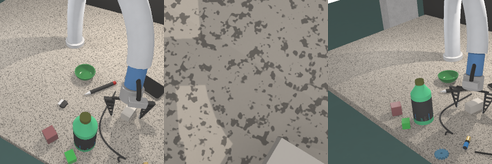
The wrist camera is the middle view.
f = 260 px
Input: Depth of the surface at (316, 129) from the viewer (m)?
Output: 0.102
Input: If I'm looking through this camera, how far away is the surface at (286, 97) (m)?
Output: 0.105
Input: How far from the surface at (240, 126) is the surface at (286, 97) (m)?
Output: 0.022
